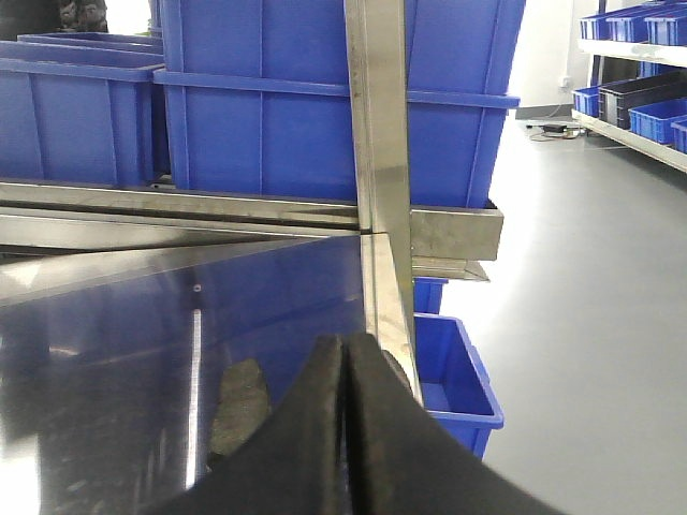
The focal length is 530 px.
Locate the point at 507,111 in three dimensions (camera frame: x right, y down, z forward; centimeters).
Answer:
(21.3, -16.8, 69.6)

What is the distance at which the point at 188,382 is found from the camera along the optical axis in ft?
1.313

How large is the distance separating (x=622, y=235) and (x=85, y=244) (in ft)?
8.422

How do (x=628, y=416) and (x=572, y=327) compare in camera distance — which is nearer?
(x=628, y=416)

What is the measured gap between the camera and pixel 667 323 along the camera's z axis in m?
1.885

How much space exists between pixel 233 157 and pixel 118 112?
6.15 inches

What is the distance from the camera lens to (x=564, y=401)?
5.056 feet

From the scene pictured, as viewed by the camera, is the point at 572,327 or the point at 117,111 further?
the point at 572,327

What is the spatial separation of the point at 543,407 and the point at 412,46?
121.2cm

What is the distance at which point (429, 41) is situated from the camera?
67.1cm

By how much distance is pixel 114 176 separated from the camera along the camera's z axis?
2.401 ft

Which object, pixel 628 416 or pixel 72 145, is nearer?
pixel 72 145

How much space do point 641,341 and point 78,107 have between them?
1.801 m

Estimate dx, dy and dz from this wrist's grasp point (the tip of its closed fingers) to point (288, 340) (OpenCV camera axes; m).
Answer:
(-0.047, 0.055, 0.326)

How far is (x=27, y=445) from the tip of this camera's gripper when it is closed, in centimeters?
32.3

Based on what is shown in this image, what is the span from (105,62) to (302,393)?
89.9cm

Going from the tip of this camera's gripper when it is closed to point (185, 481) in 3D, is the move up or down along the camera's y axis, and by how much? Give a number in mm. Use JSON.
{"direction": "down", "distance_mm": 111}

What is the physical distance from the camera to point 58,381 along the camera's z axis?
41.0 cm

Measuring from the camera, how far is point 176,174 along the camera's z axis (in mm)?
734

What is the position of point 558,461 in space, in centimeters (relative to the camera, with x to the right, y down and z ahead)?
(53.5, 55.4, 133.9)

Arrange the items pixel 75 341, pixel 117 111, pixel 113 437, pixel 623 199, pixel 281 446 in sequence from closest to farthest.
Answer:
pixel 281 446 → pixel 113 437 → pixel 75 341 → pixel 117 111 → pixel 623 199

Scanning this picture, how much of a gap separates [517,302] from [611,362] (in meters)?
0.445

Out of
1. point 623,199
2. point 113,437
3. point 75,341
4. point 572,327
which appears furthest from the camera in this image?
point 623,199

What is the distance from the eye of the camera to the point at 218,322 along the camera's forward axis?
0.481 m

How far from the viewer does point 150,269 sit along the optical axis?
0.598 m

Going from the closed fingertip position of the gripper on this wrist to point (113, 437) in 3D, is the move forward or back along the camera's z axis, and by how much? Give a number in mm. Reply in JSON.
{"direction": "forward", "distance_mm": 231}

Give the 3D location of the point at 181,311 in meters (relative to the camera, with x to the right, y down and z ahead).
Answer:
(-0.153, 0.068, 0.505)
